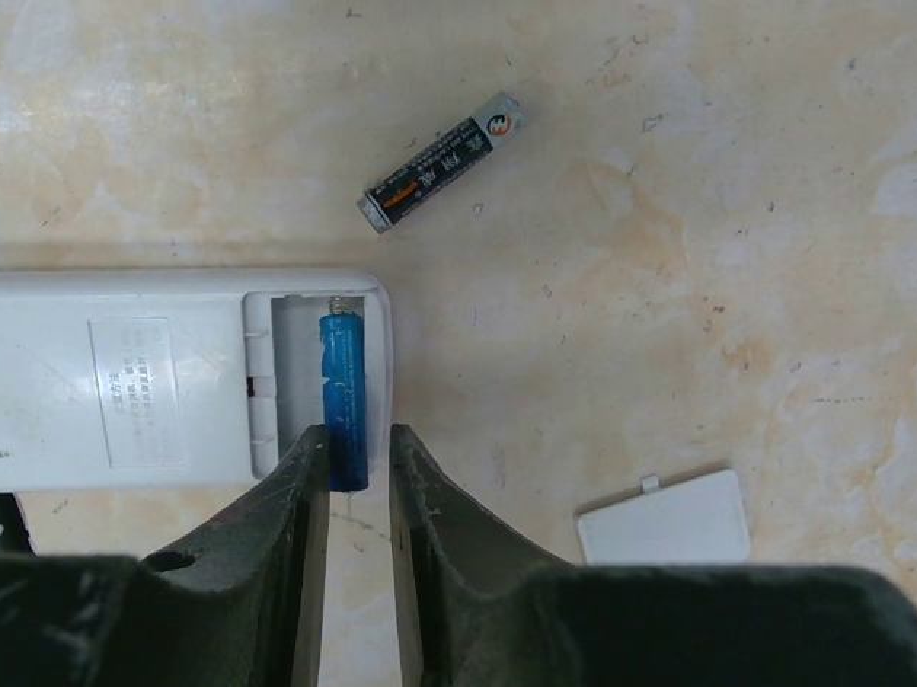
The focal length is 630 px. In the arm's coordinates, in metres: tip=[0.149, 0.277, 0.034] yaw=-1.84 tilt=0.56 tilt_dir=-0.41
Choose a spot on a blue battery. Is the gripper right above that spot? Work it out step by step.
Blue battery: at (344, 396)
Going straight down, the gripper lands at: (360, 437)
Offset right in the picture ≈ -0.004 m
Offset up in the picture ≈ 0.010 m
Picture right, in the arm's axes = (cos(yaw), sin(yaw)) = (cos(-1.84), sin(-1.84)) = (-0.266, -0.964)
Picture up, in the arm's axes = (-sin(yaw), cos(yaw)) = (0.964, -0.266)
Move = offset right × picture right + offset up × picture up = -0.004 × (-0.266, -0.964) + 0.010 × (0.964, -0.266) = (0.011, 0.001) m
Target = tip + move = (0.149, 0.277) + (0.011, 0.001) = (0.160, 0.278) m
Distance to move = √(0.011² + 0.001²) = 0.011 m
Lined up (within 0.02 m)? 0.011 < 0.02, so yes
